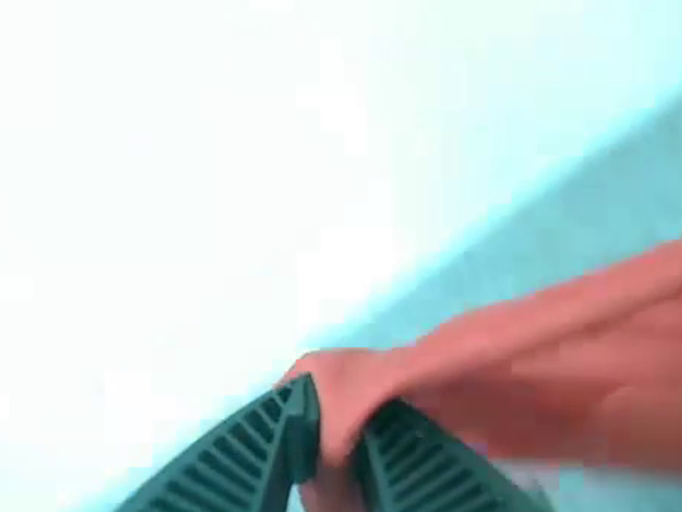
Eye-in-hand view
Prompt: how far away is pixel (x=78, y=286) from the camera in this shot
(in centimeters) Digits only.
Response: 53.7

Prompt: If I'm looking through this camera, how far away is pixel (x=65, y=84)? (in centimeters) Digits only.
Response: 44.9

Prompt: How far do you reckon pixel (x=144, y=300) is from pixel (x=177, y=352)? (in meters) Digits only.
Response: 0.063

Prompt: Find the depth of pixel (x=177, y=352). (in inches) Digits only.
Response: 23.3

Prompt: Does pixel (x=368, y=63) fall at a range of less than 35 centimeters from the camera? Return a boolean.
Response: False

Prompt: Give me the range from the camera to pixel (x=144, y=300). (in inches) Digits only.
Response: 21.9

